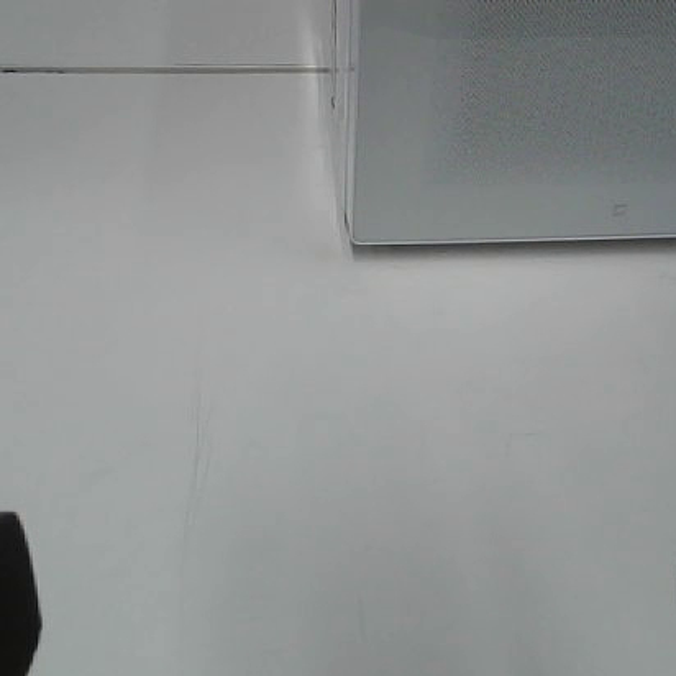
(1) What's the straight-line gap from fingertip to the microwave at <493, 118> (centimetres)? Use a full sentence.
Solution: The microwave at <493, 118> sits 38.6 centimetres from the gripper's fingertips.
